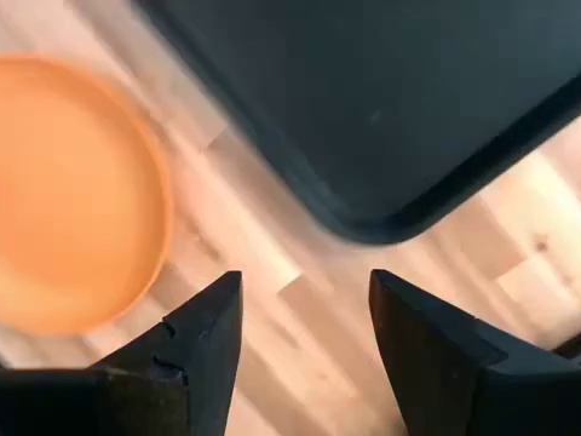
- Need depth of pixel x=185, y=274 from the camera. Tell me briefly.
- Roughly 0.377 m from the viewpoint.
- From where the camera sits, does pixel x=59, y=44 lie nearer than pixel x=260, y=402? Write 1 for yes and 0 for no.
- 1
- Q: distance between pixel x=197, y=116 and pixel x=148, y=308? Tell me briefly.
- Around 0.195 m, point to point.
- What's the depth to pixel x=233, y=138? Tell me briefly.
- The depth is 0.347 m.
- So how far away from us is pixel x=148, y=308 in this picture? Tell me briefly.
- Somewhere near 0.388 m.
- What is the distance between pixel x=260, y=402 and pixel x=233, y=138, measured point to point? Tell me briefly.
- ~0.269 m
- So how far away from us is pixel x=197, y=116 in this picture? Tell me briefly.
- That's 0.345 m.
- I'd like the distance from the camera to pixel x=577, y=359. Tell me briefly.
- Estimated at 0.357 m.
